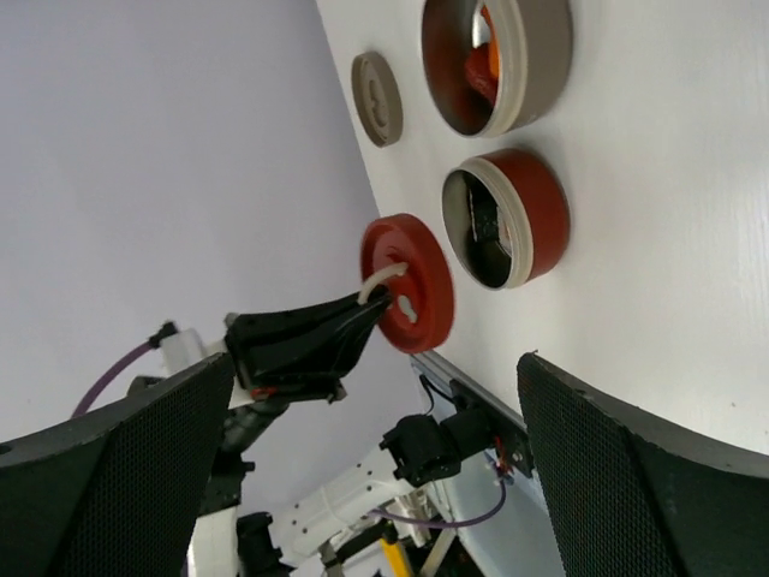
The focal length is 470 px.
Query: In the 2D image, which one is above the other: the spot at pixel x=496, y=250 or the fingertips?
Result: The spot at pixel x=496, y=250 appears above the fingertips in the 2D image.
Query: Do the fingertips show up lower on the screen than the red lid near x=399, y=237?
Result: Yes.
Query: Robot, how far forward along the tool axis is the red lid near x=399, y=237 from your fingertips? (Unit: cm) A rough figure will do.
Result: Still 18 cm.
